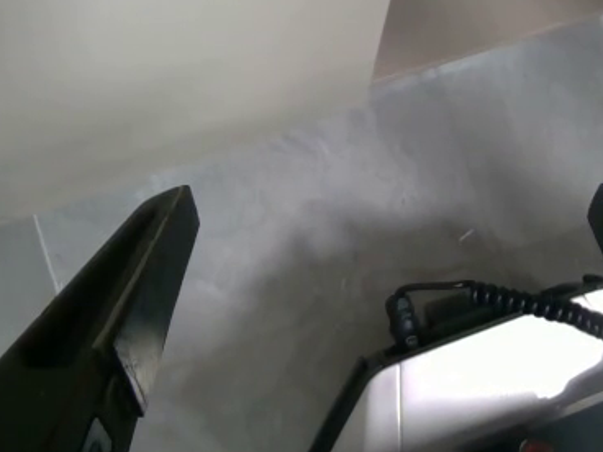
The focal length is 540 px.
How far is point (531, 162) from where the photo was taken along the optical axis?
2.313ft

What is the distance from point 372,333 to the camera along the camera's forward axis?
27.80 inches

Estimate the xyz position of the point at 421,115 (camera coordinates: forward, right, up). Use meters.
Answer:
(0.712, 0.162, 0.149)

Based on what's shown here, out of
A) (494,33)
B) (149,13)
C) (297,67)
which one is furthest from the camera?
(494,33)

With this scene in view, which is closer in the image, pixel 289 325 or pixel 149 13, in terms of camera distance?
pixel 149 13

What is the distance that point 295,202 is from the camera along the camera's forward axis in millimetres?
710

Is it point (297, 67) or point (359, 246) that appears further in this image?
point (359, 246)

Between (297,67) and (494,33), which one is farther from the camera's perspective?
(494,33)

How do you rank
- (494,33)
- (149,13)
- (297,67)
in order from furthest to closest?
(494,33), (297,67), (149,13)

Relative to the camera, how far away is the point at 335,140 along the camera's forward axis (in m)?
0.712

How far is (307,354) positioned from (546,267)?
344 millimetres

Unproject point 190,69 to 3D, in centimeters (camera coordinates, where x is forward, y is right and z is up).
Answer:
(36.9, -7.3, 10.5)

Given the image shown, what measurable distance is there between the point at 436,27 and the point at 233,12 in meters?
0.361

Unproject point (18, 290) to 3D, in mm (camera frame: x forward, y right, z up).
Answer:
(639, -318, -73)

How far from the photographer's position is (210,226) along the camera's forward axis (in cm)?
71.2

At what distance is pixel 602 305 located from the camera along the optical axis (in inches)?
17.78

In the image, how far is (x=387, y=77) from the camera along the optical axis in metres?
0.599

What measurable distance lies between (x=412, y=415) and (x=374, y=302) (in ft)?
0.844

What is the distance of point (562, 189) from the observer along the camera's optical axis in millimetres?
702

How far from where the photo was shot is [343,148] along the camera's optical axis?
711 mm

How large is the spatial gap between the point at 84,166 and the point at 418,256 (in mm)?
414

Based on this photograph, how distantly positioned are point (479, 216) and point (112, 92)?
50.2 cm

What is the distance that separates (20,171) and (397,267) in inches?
17.42
